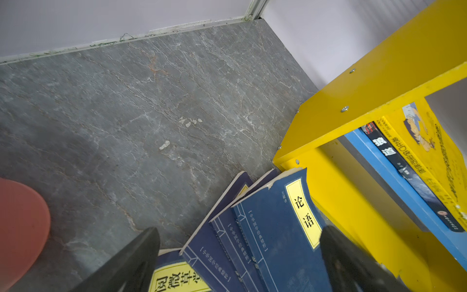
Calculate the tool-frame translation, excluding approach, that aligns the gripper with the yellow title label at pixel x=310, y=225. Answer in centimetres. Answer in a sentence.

Aligning the claw with the yellow title label at pixel x=310, y=225 in the gripper frame takes 11 cm to the right and 12 cm down.

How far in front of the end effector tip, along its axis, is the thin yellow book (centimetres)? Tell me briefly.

Something like 14 cm.

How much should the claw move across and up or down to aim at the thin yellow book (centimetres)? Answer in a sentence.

Jog 24 cm to the right and 1 cm up.

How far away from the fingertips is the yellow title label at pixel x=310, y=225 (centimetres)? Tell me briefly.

Around 20 cm to the yellow title label at pixel x=310, y=225.

